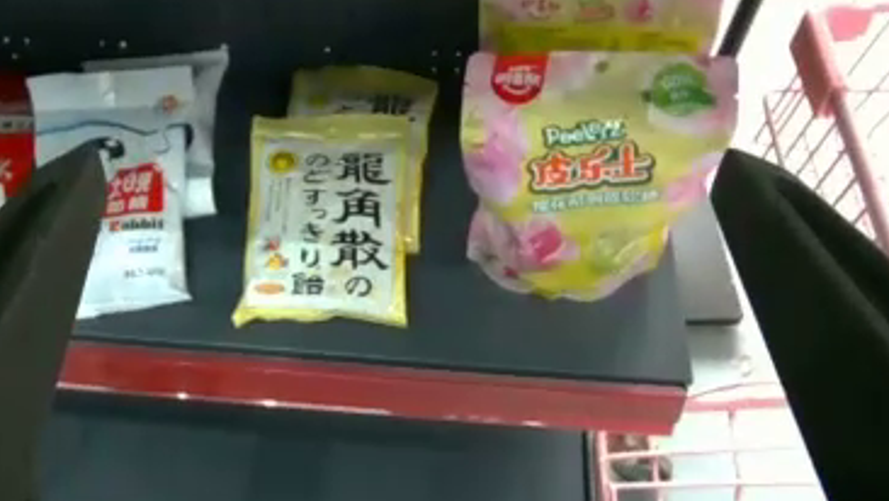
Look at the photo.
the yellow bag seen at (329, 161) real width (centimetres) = 12.0
